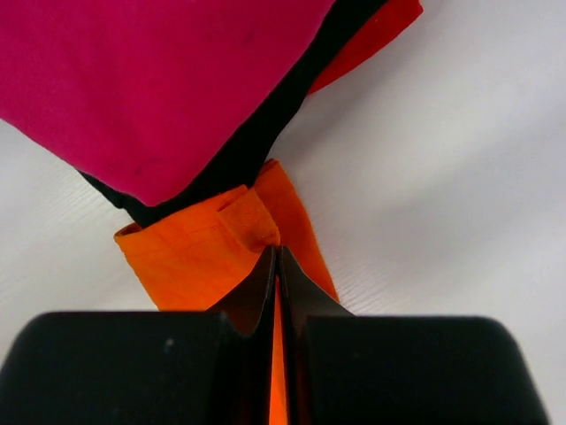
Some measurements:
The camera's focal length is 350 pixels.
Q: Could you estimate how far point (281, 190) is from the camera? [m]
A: 0.216m
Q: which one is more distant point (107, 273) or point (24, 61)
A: point (107, 273)
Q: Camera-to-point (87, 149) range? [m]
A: 0.129m
